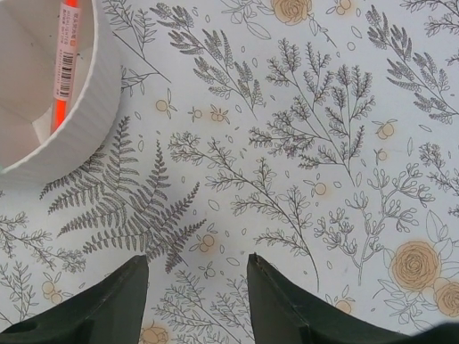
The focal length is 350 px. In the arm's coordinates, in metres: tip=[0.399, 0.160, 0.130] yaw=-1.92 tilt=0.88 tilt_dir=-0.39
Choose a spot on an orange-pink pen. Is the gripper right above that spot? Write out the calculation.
Orange-pink pen: pixel (66, 53)
Going straight down, the gripper lands at: (191, 243)
Gap right in the image: about -0.065 m
Gap up in the image: about 0.103 m
Image right, in the arm's axes = (cos(yaw), sin(yaw)) = (cos(-1.92), sin(-1.92)) = (-0.342, -0.940)
Image up, in the arm's axes = (-sin(yaw), cos(yaw)) = (0.940, -0.342)
Move = gap right * image right + gap up * image up = -0.065 * (-0.342, -0.940) + 0.103 * (0.940, -0.342) = (0.119, 0.026) m
Goal = tip + move = (0.399, 0.160) + (0.119, 0.026) = (0.518, 0.186) m
Length of the move = sqrt(0.119^2 + 0.026^2) = 0.122 m
Lined up (within 0.02 m)? 0.122 >= 0.02, so no
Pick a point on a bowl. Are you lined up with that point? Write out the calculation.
Bowl: pixel (84, 116)
Going straight down, the gripper lands at: (191, 243)
Gap right in the image: about -0.057 m
Gap up in the image: about 0.071 m
Image right, in the arm's axes = (cos(yaw), sin(yaw)) = (cos(-1.92), sin(-1.92)) = (-0.342, -0.940)
Image up, in the arm's axes = (-sin(yaw), cos(yaw)) = (0.940, -0.342)
Move = gap right * image right + gap up * image up = -0.057 * (-0.342, -0.940) + 0.071 * (0.940, -0.342) = (0.086, 0.029) m
Goal = tip + move = (0.399, 0.160) + (0.086, 0.029) = (0.485, 0.189) m
Length of the move = sqrt(0.086^2 + 0.029^2) = 0.091 m
Lined up (within 0.02 m)? 0.091 >= 0.02, so no
